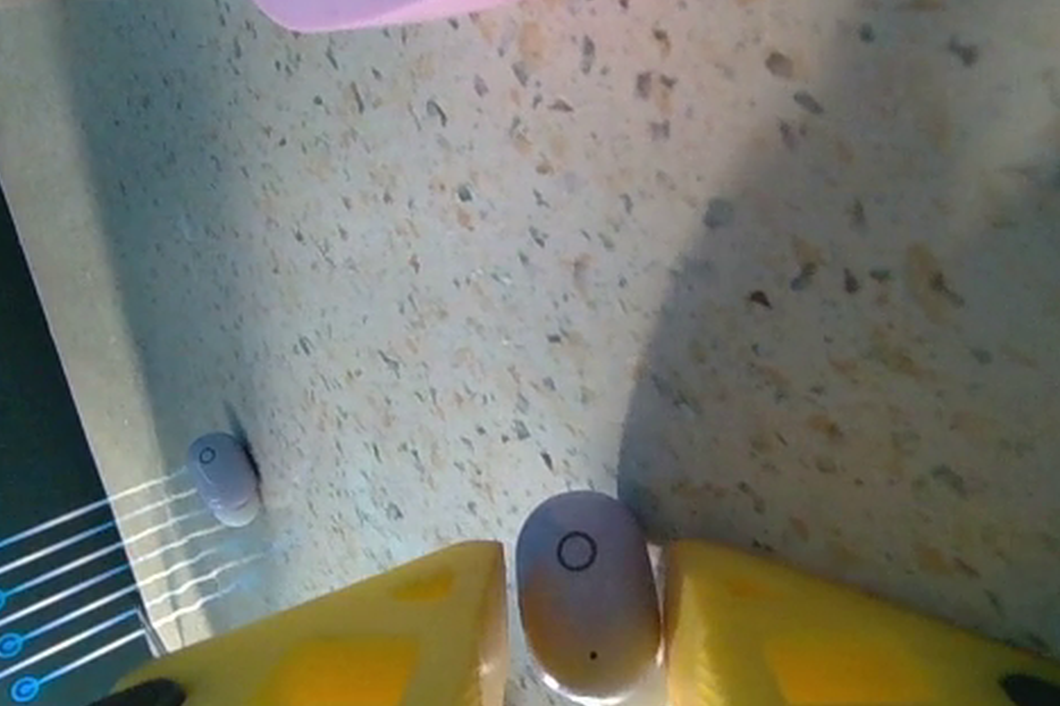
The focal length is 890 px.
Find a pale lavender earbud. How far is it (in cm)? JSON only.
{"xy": [586, 589], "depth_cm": 8.8}
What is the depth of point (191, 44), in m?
0.180
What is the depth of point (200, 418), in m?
0.280
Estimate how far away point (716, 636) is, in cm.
6.9
